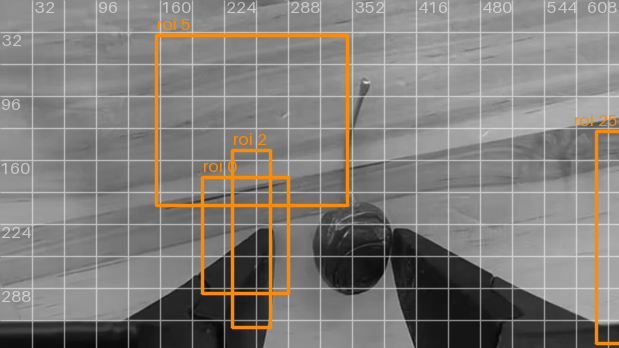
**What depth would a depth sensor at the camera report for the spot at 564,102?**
10.6 cm.

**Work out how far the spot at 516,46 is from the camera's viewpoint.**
10.0 cm.

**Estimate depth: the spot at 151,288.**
Looks like 10.6 cm.

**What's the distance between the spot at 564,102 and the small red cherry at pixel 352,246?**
Roughly 7.3 cm.

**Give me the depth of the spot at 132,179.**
The depth is 9.7 cm.

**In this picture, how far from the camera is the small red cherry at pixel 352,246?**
I'd estimate 10.0 cm.

